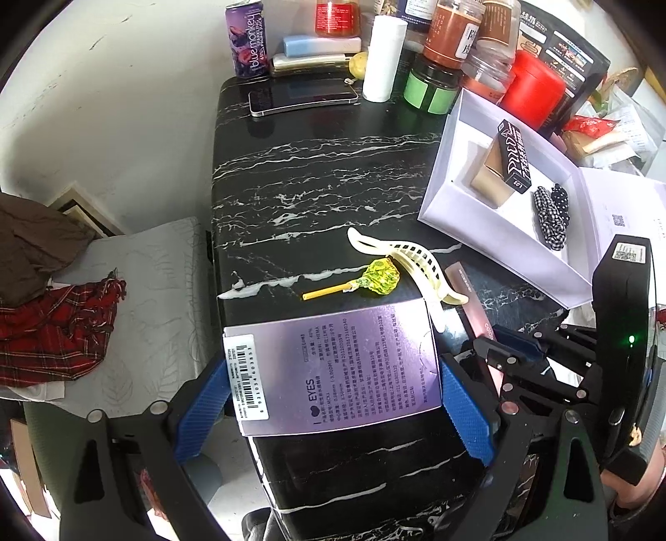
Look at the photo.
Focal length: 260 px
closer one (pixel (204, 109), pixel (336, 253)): Pixel (336, 253).
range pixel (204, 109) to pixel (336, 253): 42.1 cm.
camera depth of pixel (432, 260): 19.0 cm.
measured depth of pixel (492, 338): 18.0 cm.
